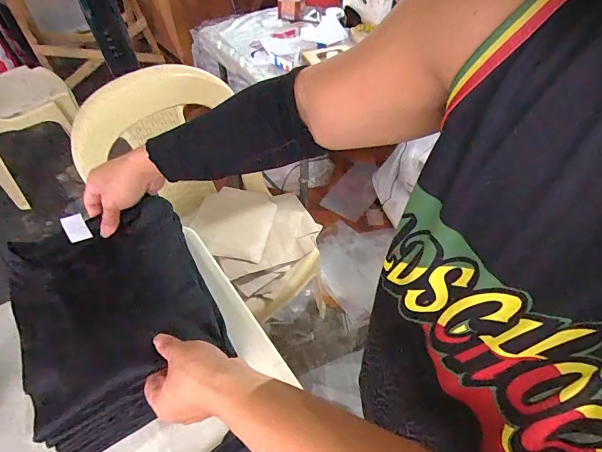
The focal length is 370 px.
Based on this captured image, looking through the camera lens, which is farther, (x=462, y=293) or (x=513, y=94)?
(x=462, y=293)

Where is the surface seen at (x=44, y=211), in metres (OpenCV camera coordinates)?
(-1.312, -0.075, 1.935)

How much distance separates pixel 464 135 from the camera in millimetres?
232

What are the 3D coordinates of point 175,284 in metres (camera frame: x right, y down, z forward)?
(-0.164, 0.076, 0.491)

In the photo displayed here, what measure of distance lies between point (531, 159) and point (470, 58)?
72 millimetres

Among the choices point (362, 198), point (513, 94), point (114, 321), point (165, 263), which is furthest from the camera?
point (362, 198)

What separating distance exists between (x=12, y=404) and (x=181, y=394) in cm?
33.0

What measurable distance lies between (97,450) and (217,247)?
54.5 centimetres

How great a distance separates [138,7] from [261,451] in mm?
2474

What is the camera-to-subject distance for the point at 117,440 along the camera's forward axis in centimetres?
46.1

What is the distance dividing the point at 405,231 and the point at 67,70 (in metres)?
2.691

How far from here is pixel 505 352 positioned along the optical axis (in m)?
0.222

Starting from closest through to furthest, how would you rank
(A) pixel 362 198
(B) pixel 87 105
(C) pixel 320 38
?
1. (B) pixel 87 105
2. (C) pixel 320 38
3. (A) pixel 362 198

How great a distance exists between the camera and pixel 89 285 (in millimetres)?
464

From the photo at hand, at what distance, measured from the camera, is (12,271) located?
0.485 meters

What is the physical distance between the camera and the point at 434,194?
275mm

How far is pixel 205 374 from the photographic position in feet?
1.054

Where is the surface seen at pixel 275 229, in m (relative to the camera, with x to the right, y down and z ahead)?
(-0.071, 0.011, 1.047)

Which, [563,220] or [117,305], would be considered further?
[117,305]

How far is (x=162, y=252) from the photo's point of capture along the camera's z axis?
0.522 metres

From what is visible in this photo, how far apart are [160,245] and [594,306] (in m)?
0.488

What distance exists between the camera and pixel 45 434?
39.1cm

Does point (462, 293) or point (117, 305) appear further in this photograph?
point (117, 305)
